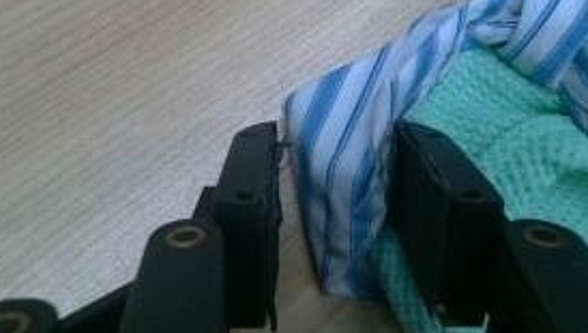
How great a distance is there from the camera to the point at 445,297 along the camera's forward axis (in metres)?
0.08

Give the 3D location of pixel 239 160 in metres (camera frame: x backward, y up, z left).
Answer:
(-0.082, 0.001, 0.010)

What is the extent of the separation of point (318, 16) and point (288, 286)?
6.9 cm

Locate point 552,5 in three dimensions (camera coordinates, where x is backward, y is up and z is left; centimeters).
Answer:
(-10.1, 3.6, -5.7)

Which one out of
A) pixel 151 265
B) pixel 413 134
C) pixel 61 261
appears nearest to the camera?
pixel 151 265

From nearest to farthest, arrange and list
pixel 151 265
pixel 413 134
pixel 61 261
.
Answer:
1. pixel 151 265
2. pixel 413 134
3. pixel 61 261

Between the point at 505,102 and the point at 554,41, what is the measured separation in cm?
2.2

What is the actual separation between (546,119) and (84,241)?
4.10 inches

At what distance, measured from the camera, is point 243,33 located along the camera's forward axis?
0.12 meters

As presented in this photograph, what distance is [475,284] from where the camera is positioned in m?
0.07

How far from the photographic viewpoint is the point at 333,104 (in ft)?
0.30

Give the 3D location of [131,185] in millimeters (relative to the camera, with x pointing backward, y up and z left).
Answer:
(-111, -4, 38)

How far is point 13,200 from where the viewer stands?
4.25 inches

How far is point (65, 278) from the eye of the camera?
0.349 ft

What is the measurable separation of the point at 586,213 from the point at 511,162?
2.0 centimetres

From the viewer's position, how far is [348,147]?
0.288 ft

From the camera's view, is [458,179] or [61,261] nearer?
[458,179]

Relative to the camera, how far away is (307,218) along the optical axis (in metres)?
0.11

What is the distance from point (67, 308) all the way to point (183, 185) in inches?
1.45

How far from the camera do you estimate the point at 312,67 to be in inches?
4.68

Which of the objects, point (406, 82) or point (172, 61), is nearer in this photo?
point (406, 82)

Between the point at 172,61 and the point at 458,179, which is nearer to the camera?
the point at 458,179
